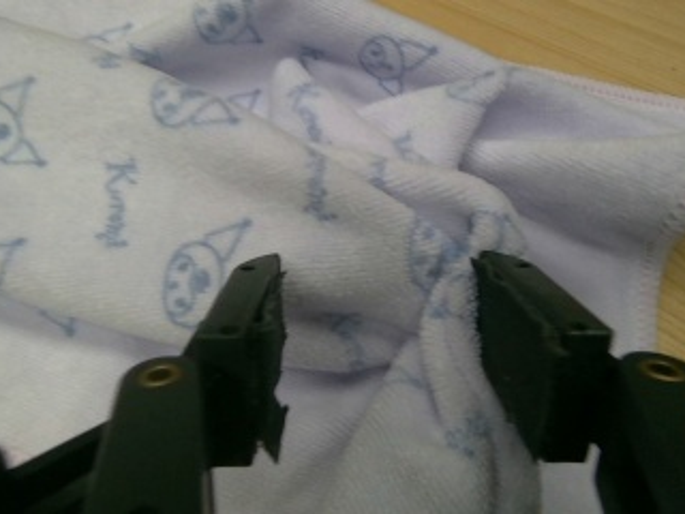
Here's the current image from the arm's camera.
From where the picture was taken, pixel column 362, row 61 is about 0.176 meters away.
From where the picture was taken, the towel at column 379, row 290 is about 0.113 meters away.
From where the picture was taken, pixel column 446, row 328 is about 0.103 meters away.
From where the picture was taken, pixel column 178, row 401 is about 0.061 meters away.
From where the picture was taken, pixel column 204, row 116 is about 0.130 meters away.
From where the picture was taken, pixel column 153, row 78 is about 0.142 meters away.
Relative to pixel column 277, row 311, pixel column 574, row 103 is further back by 0.075 meters.
